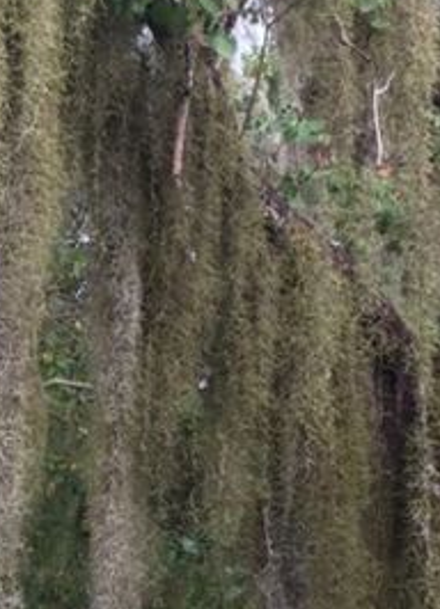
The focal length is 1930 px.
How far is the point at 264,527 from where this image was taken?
4.03 meters

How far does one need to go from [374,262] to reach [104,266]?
789 mm

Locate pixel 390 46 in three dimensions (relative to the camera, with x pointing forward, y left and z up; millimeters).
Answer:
(4182, -365, 550)

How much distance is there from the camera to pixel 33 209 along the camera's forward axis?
3.39 m

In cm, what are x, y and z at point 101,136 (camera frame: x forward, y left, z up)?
(391, 24, 34)

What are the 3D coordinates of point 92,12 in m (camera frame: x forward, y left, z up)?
(3.82, 0.25, 0.57)

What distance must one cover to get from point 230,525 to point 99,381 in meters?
0.45

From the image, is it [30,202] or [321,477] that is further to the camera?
[321,477]

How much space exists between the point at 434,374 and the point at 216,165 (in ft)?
2.83

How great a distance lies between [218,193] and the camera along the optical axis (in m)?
3.99

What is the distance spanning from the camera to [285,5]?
4.30 metres

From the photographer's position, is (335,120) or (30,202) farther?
(335,120)

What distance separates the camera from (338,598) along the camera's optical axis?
3.94 metres

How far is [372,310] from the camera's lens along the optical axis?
4388mm

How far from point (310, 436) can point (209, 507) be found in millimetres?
290

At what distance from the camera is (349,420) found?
4.12 m

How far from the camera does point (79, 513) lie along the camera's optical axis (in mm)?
6222

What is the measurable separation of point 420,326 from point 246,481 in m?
0.55

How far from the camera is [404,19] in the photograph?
4158mm

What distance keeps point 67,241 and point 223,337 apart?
0.91 metres

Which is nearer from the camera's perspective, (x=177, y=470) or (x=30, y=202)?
(x=30, y=202)
